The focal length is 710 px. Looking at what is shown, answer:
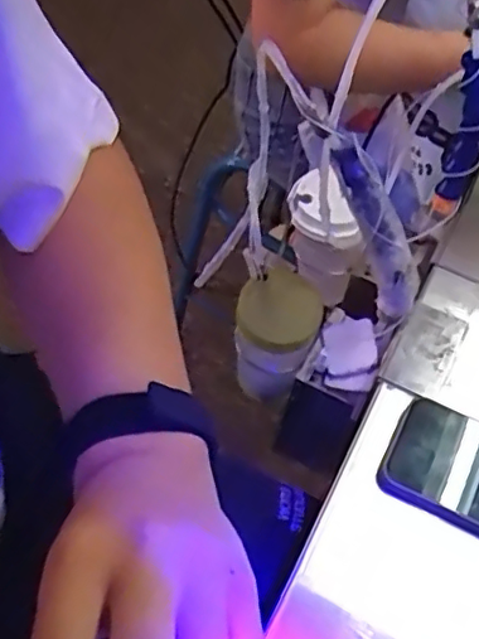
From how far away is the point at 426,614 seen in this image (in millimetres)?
619

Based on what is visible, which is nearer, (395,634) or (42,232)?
(42,232)

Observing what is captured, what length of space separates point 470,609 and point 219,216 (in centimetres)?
71.9

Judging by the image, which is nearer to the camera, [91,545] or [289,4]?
[91,545]

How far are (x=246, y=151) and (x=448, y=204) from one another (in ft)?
1.402

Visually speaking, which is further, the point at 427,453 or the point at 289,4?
the point at 289,4

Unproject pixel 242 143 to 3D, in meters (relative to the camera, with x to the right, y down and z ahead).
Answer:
(0.005, -0.253, 1.020)

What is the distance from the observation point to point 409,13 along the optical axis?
68.1cm

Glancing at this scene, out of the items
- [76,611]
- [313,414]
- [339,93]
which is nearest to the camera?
[76,611]

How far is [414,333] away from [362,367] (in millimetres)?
57

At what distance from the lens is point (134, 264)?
0.389 meters

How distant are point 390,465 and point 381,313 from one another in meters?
0.153

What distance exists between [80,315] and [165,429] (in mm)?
95

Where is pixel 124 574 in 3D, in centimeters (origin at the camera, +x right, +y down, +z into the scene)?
(-3.7, 8.3, 23.1)

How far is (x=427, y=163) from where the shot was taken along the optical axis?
2.532 feet

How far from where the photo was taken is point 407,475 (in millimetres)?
490

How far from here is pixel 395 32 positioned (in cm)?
62.0

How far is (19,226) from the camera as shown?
0.378 m

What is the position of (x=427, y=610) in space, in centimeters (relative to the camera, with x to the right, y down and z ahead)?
(16.8, 25.9, 61.8)

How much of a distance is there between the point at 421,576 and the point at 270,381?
222 millimetres

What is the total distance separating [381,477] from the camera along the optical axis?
500 millimetres

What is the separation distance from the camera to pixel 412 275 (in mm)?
562

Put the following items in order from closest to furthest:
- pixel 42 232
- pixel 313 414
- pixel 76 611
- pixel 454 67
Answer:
pixel 76 611, pixel 42 232, pixel 454 67, pixel 313 414
